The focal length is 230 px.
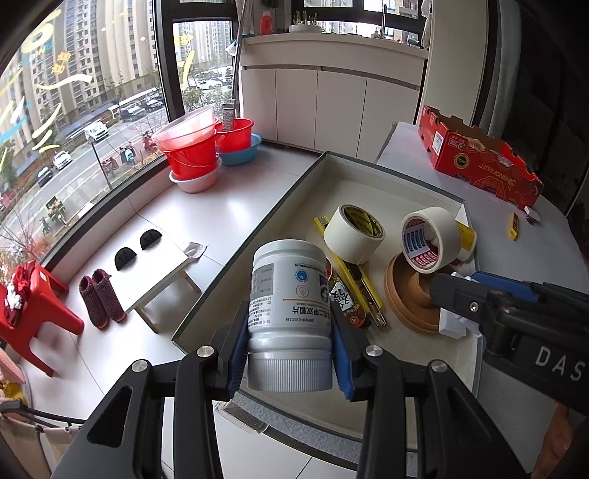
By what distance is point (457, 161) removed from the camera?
31.5 cm

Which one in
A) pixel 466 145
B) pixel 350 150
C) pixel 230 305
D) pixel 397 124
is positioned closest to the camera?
pixel 230 305

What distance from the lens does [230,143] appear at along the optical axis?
1.261 meters

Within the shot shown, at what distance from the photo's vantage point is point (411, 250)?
18.4 centimetres

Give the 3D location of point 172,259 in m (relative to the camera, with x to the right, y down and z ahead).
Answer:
(-0.369, 0.027, 0.651)

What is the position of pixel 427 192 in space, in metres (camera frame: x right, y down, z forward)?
(0.181, -0.078, 0.249)

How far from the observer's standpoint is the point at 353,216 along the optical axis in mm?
198

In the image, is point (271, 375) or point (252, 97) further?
point (252, 97)

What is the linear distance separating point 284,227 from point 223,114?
1.387m

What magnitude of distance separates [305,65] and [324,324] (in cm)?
140.9

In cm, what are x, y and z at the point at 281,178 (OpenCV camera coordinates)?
(-4.6, -42.5, 127.2)

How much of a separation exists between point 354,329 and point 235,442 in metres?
0.660

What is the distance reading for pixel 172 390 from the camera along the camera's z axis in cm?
6.5

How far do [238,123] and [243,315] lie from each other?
156.9 centimetres

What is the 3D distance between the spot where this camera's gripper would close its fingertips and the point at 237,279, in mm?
58

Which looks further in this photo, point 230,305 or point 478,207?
point 478,207

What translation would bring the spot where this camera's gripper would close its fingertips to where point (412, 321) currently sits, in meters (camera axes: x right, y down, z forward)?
(0.096, 0.019, 0.021)

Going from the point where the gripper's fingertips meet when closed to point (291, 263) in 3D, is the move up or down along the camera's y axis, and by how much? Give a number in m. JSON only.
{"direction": "up", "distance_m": 0.029}

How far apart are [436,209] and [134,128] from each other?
1.458m

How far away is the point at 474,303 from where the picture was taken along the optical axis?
7.8cm

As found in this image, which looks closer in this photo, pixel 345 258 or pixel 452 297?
pixel 452 297

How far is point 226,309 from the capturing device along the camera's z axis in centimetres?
16.5

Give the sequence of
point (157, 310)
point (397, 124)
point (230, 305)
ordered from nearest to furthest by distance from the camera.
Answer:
point (230, 305), point (397, 124), point (157, 310)

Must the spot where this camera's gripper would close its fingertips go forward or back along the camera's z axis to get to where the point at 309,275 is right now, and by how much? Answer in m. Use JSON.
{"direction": "back", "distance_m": 0.031}

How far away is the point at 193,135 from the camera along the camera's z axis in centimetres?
94.5

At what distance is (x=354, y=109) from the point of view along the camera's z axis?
1044mm

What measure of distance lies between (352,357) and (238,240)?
92.8 cm
